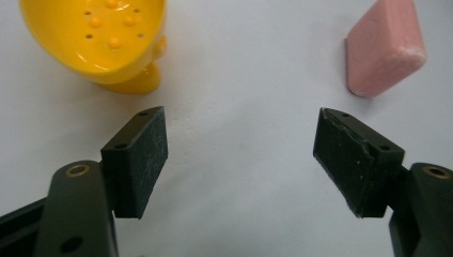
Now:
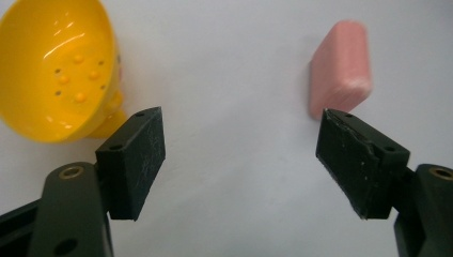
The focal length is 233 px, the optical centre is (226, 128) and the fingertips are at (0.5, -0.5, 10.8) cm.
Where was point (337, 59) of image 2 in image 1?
[388, 28]
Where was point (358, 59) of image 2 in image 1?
[411, 28]
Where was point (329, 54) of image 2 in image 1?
[376, 24]
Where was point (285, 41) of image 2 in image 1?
[320, 16]
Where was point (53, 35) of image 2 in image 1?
out of view
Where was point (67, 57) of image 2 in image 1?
[99, 0]
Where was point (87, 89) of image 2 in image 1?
[122, 35]
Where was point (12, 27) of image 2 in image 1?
out of view
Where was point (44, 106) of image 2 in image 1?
[74, 48]
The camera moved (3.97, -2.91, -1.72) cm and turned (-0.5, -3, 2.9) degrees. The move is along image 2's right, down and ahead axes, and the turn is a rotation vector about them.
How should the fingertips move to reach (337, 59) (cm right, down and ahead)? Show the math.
Same point in image 1: (388, 28)
Lens distortion: small
With the camera's turn undone = (388, 28) rotated by (0.5, 3, -2.9) degrees = (402, 13)
Parallax in x = 402 - 337 = 65 px
Pixels from centre = 402 - 226 = 176 px
Depth = (focal length * move right - pixels from centre * move ahead) / parallax = (233 * 3.97 - 176 * (-1.72)) / 65 = (925.01 - (-302.72)) / 65 = 1227.73 / 65 = 18.9 cm
Right of the camera = (x - centre x) * depth / focal length = (337 - 226) * 18.9 / 233 = 9.0 cm
Down from the camera = (y - centre y) * depth / focal length = (59 - 128) * 18.9 / 233 = -5.6 cm
Offset = (right, down, depth) - fingertips = (9.0, -5.6, 18.9) - (0.5, -0.5, 10.8) = (8.5, -5.1, 8.1) cm
Is that point where the fingertips would close? no
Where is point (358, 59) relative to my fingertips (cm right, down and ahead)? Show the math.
Same point in image 1: (411, 28)
Lens distortion: small
With the camera's turn undone = (411, 28) rotated by (0.5, 3, -2.9) degrees = (427, 11)
Parallax in x = 427 - 358 = 69 px
Pixels from centre = 427 - 226 = 201 px
Depth = (focal length * move right - pixels from centre * move ahead) / parallax = (233 * 3.97 - 201 * (-1.72)) / 69 = (925.01 - (-345.72)) / 69 = 1270.73 / 69 = 18.4 cm
Right of the camera = (x - centre x) * depth / focal length = (358 - 226) * 18.4 / 233 = 10.4 cm
Down from the camera = (y - centre y) * depth / focal length = (59 - 128) * 18.4 / 233 = -5.4 cm
Offset = (right, down, depth) - fingertips = (10.4, -5.4, 18.4) - (0.5, -0.5, 10.8) = (9.9, -4.9, 7.6) cm
Is that point where the fingertips would close? no
